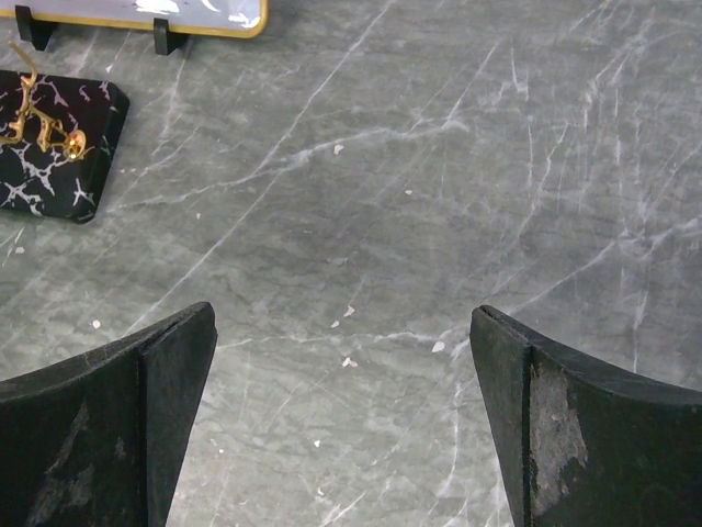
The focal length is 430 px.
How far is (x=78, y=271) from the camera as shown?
1.287ft

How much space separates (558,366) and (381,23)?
16.10 inches

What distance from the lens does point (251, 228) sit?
383 mm

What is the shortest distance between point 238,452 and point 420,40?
1.309ft

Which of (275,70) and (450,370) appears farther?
(275,70)

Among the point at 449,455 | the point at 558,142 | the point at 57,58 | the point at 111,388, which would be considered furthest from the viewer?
the point at 57,58

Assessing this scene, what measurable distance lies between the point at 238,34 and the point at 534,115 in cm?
28.1

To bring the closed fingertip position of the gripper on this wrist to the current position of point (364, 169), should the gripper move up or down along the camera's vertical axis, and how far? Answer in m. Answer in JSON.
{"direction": "up", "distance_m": 0.097}

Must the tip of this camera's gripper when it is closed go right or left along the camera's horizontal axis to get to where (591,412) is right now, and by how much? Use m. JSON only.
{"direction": "right", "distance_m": 0.045}

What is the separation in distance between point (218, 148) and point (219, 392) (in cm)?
22.0

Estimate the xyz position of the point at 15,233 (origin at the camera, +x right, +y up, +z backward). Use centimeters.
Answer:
(-32.8, 2.6, -40.7)

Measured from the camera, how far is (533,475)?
0.330ft

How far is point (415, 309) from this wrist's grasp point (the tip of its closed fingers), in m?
0.212

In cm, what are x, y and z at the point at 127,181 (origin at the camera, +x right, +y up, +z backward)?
(-22.0, 7.5, -40.6)

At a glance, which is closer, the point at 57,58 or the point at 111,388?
the point at 111,388

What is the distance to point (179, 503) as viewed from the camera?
1.120 ft

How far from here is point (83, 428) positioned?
7.5cm

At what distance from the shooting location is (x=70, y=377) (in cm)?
8.0

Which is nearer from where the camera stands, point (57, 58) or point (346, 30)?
point (346, 30)

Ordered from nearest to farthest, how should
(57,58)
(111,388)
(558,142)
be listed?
(111,388) → (558,142) → (57,58)

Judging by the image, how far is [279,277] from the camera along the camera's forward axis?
0.372 meters

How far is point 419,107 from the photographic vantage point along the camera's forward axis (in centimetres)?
39.1

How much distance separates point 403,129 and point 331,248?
4.97 inches

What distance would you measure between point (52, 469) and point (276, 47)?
0.428 metres

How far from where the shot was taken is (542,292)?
0.347m

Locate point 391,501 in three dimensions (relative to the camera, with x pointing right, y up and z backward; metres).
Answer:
(0.024, -0.183, -0.326)

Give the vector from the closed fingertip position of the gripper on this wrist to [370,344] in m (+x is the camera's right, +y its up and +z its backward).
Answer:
(0.012, -0.051, -0.203)
